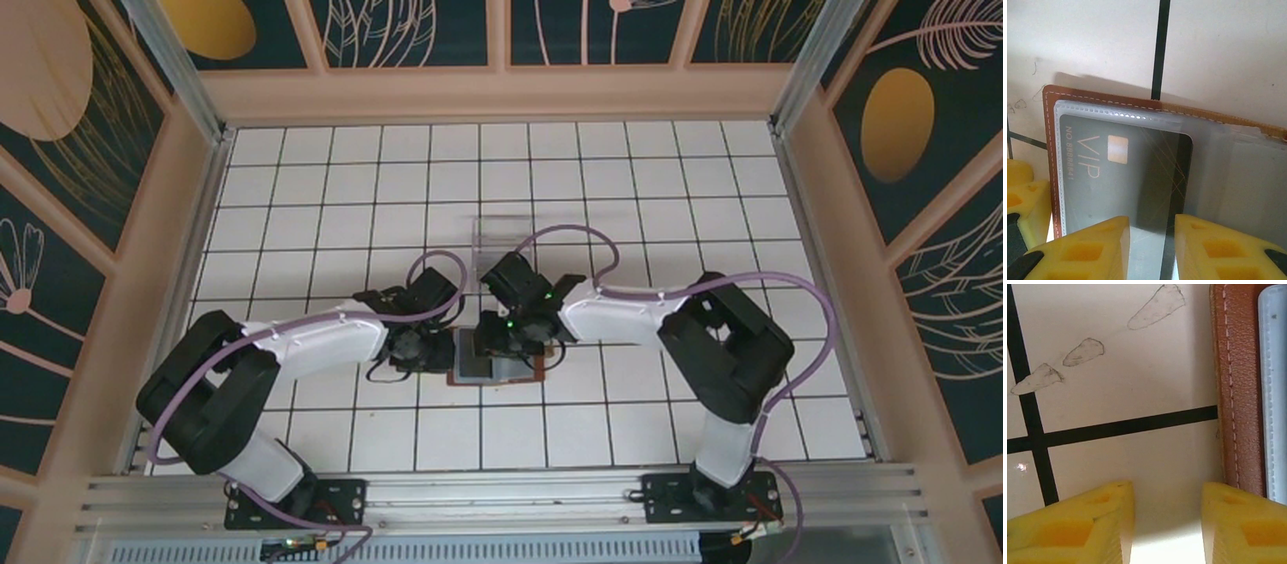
| range to the cloudy sleeve at [1283, 381] | 3.2 in |
| alignment offset from the gripper axis to the cloudy sleeve at [1283, 381] | 1.1 in to the right, then 1.4 in up |
